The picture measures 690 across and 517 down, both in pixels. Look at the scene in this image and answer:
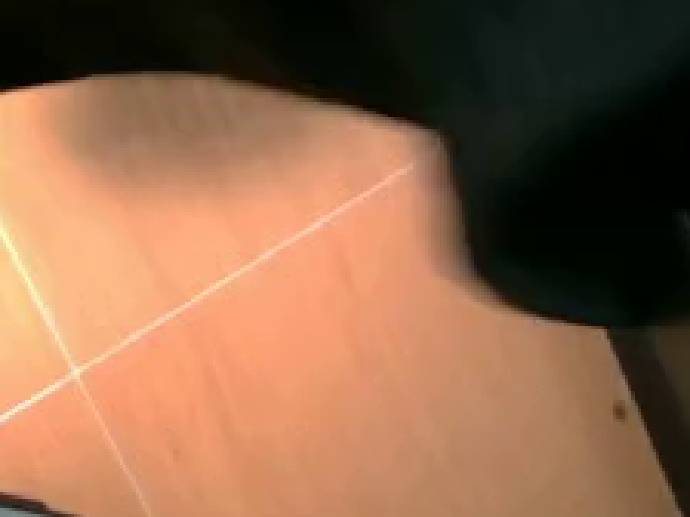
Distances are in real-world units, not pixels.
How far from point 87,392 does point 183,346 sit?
5.46 inches

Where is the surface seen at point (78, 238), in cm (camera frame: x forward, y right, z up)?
(116.2, -31.6, 2.3)

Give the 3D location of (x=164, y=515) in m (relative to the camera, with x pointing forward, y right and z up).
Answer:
(1.186, -0.218, -0.309)

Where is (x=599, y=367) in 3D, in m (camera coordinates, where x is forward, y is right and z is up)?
(1.680, 0.397, -0.177)

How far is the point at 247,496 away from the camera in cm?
125.7

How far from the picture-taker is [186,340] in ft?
4.045

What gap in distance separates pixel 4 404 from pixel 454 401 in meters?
0.666

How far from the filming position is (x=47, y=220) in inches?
44.84

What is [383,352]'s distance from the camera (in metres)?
1.416

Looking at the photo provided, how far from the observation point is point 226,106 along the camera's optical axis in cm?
130.6

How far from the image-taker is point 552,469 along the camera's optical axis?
62.65 inches

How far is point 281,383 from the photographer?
1309 mm

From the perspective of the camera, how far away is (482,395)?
1517 millimetres

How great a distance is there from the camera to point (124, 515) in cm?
115.3
